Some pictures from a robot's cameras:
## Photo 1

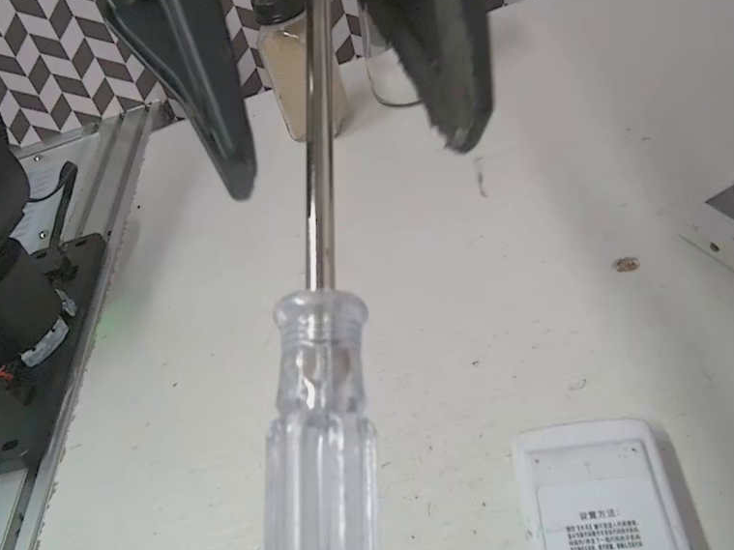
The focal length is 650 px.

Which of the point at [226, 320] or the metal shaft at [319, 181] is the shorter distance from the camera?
Pretty sure it's the metal shaft at [319, 181].
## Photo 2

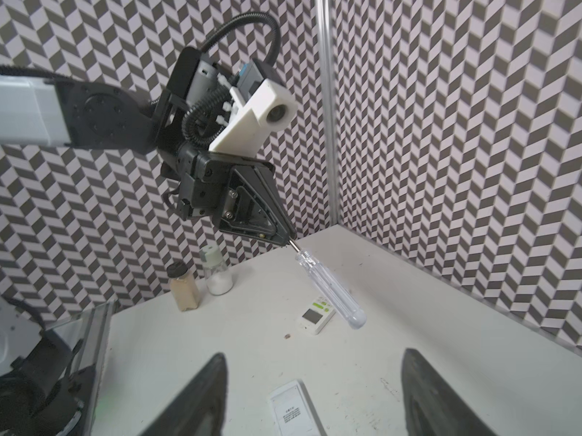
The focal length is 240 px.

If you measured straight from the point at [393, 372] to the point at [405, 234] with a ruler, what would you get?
My estimate is 350 mm.
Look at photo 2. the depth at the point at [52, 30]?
513 mm from the camera.
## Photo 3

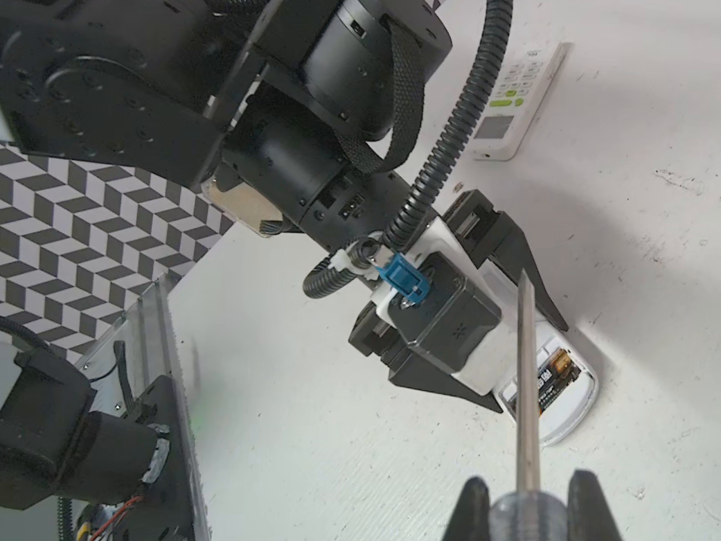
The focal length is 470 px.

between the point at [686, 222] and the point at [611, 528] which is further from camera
The point at [686, 222] sits farther back.
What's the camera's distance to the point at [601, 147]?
It's 330 mm away.
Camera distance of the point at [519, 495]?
Its depth is about 82 mm.
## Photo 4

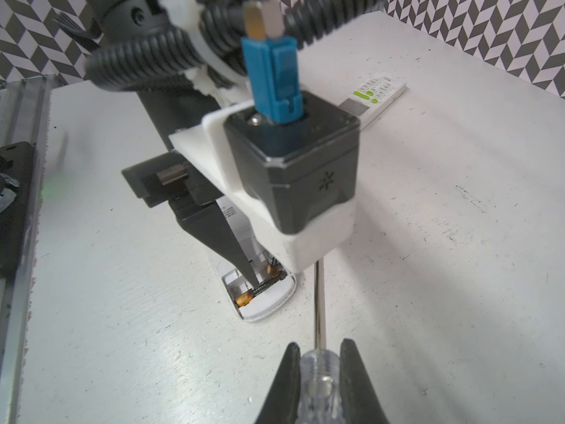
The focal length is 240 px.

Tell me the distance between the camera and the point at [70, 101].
I'd say 437 mm.
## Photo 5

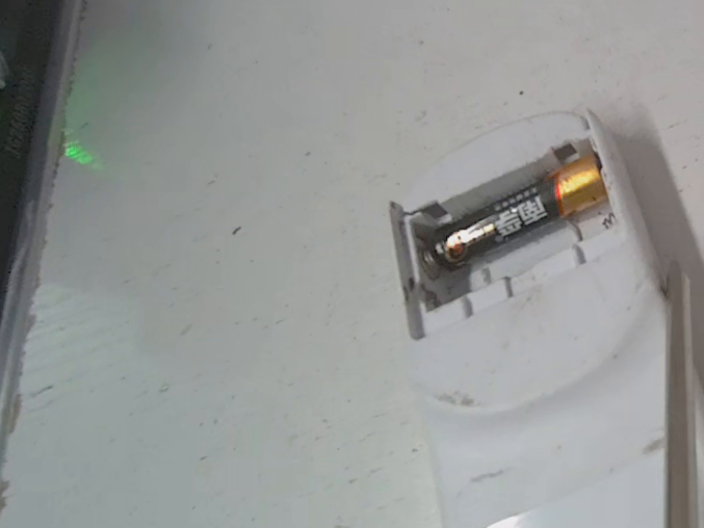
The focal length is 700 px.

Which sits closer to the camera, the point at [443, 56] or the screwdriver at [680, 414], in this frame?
The screwdriver at [680, 414] is nearer.
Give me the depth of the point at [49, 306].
246 mm.
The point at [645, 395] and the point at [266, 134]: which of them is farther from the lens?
The point at [266, 134] is further.
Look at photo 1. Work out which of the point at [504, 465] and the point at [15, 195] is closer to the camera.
The point at [504, 465], it seems.
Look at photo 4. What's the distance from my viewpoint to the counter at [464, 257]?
196 mm, roughly.
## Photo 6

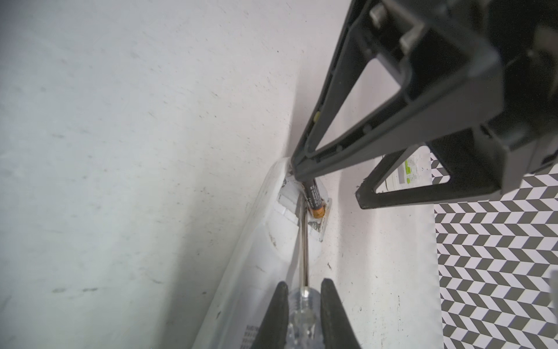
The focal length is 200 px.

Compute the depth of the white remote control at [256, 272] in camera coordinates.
Close to 91 mm.
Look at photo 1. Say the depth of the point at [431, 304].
It's about 362 mm away.
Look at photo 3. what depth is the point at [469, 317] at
Depth: 189 mm.
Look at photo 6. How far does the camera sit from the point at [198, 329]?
About 88 mm.
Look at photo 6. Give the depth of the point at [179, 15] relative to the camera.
Roughly 100 mm.
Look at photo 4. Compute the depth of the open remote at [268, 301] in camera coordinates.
Its depth is about 191 mm.
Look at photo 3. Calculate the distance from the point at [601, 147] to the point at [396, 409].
About 247 mm.
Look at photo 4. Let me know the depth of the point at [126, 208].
It's about 279 mm away.
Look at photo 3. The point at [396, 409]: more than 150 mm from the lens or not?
Yes
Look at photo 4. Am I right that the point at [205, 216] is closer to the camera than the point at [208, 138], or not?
No
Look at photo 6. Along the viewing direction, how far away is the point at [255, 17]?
That's 138 mm.
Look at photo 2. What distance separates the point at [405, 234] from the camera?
Somewhere near 631 mm.
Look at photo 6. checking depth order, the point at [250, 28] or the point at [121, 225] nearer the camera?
The closer one is the point at [121, 225].
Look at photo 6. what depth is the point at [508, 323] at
394 mm or so.
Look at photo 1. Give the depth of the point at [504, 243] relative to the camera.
384 mm or so.
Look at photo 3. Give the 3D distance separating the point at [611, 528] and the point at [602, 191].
About 294 mm apart.
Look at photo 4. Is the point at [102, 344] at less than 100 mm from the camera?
No
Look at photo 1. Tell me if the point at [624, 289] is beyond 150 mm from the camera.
Yes
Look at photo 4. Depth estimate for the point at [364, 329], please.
The depth is 173 mm.
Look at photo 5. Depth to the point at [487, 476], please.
It's about 132 mm away.
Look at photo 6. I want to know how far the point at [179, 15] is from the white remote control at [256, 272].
Close to 128 mm.
